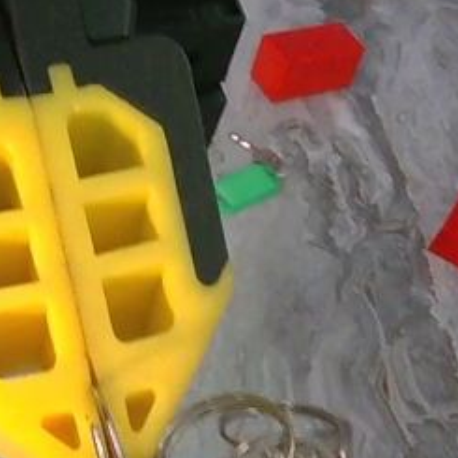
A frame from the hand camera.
Quick check: is one of the red blocks narrow enough for fingers that open to 9.1 centimetres?
1) Yes
2) No
Answer:
1
Vertical direction only, in the image: which way is the red blocks from the green key, up or down?
1) down
2) up
Answer:
2
